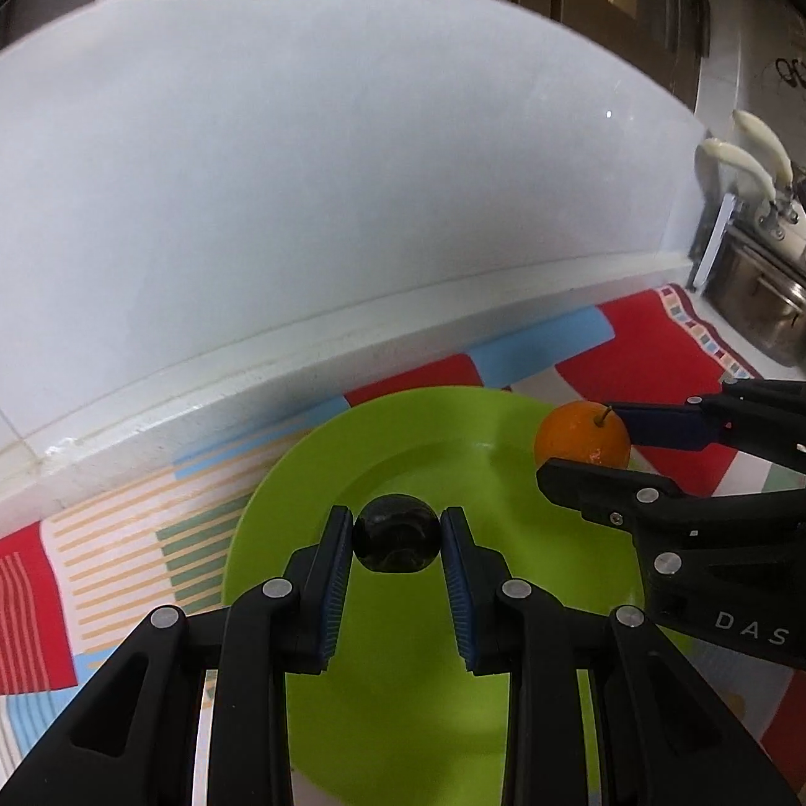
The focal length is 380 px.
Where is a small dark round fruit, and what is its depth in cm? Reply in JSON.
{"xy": [396, 541], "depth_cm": 11.0}
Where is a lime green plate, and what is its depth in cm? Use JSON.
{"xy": [401, 695], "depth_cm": 12.3}
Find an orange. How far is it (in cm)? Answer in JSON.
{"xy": [582, 433], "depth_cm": 12.6}
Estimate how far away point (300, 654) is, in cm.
6.2
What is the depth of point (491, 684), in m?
0.127
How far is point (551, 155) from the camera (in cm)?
19.0
